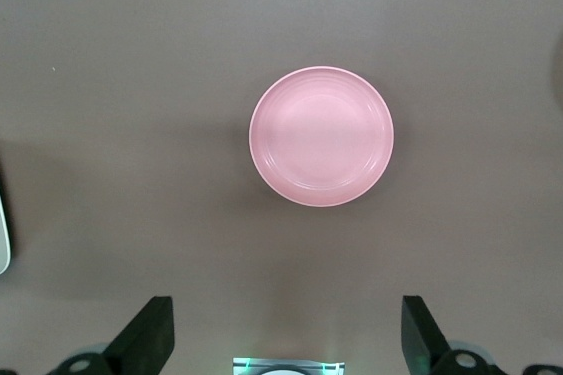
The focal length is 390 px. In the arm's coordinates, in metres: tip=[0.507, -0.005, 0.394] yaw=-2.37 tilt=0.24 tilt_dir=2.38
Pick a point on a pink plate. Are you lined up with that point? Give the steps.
Pink plate: at (321, 136)
Spot straight below the gripper: (302, 112)
Gap right in the picture ~ 0.027 m
Gap up in the picture ~ -0.036 m
Picture right, in the arm's axes = (cos(yaw), sin(yaw)) = (cos(-2.37), sin(-2.37)) = (-0.717, -0.697)
Picture up, in the arm's axes = (-sin(yaw), cos(yaw)) = (0.697, -0.717)
Move = gap right * picture right + gap up * picture up = 0.027 * (-0.717, -0.697) + (-0.036) * (0.697, -0.717) = (-0.044, 0.007) m
Goal = tip + move = (0.507, -0.005) + (-0.044, 0.007) = (0.463, 0.002) m
Distance to move = sqrt((-0.044)**2 + 0.007**2) = 0.045 m
Lined up (within 0.02 m)? 0.045 >= 0.02, so no
